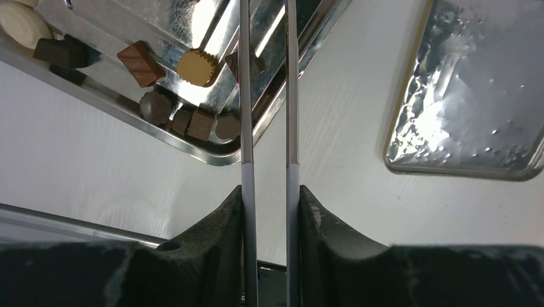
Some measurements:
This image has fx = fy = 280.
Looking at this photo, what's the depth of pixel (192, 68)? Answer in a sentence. Pixel (192, 68) sits about 236 millimetres away.
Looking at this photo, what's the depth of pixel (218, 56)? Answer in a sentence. Pixel (218, 56) sits about 249 millimetres away.
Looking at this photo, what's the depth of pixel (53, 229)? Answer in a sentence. Pixel (53, 229) sits about 325 millimetres away.
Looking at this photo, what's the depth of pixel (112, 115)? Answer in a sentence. Pixel (112, 115) sits about 261 millimetres away.
